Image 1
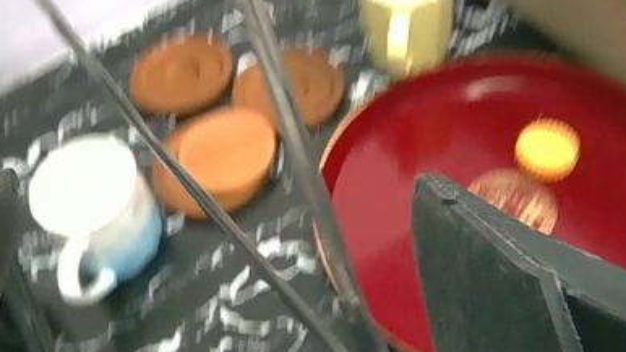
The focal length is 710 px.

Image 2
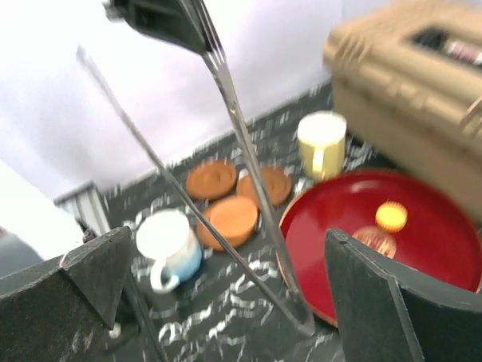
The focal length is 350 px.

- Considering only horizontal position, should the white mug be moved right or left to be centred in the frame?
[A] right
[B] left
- A
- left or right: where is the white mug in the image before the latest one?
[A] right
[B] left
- B
